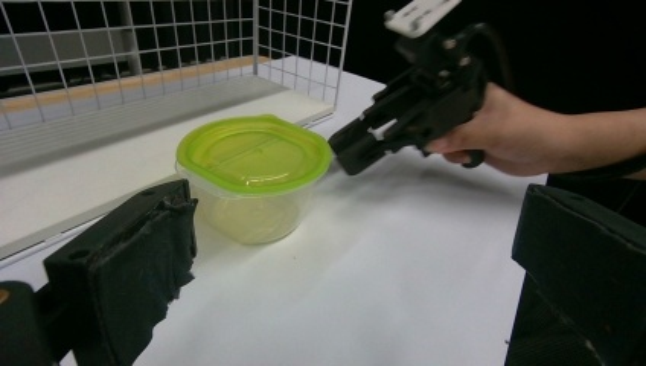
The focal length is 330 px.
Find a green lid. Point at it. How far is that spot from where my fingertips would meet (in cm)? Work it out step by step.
Where the fingertips would meet: at (351, 205), depth ~ 11.4 cm
Green lid: at (256, 156), depth ~ 24.1 cm
Ahead = object depth - fingertip depth = 24.1 - 11.4 = 12.7 cm
Right of the fingertips ~ -5.8 cm
Down from the fingertips ~ -2.7 cm
Distance = sqrt(ahead**2 + right**2 + down**2) = sqrt(12.7**2 + (-5.8)**2 + (-2.7)**2) = 14.2 cm
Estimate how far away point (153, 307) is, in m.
0.07
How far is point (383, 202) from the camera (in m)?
0.31
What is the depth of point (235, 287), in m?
0.21
